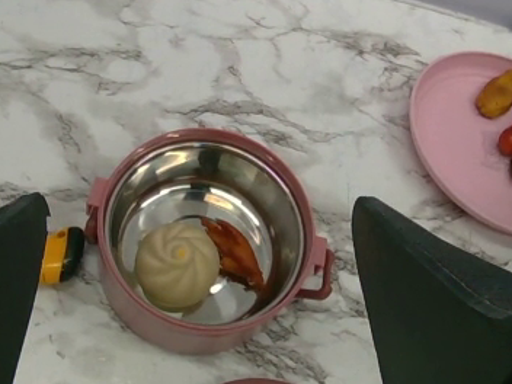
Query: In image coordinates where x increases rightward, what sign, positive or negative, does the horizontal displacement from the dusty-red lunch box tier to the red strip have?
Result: positive
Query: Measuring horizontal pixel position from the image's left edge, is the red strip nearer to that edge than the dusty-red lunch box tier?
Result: no
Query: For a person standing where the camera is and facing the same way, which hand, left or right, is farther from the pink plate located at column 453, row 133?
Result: left
